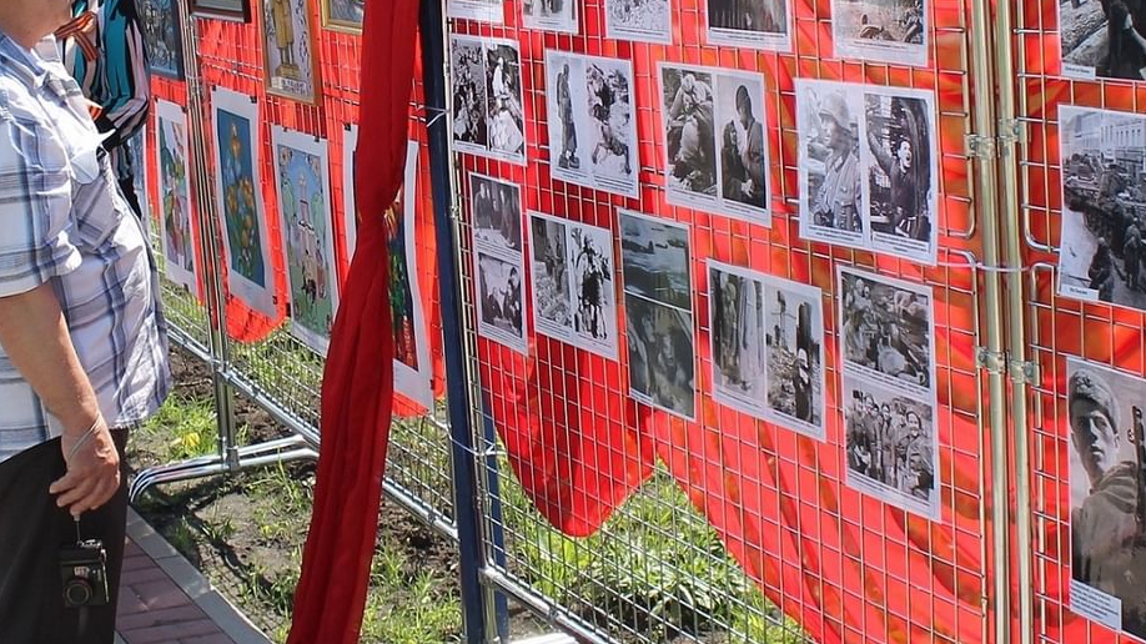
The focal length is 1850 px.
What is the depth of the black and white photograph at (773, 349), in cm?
340.0
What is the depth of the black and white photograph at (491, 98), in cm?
425.4
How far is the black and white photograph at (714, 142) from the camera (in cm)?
344.5
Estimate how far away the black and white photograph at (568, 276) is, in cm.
401.6
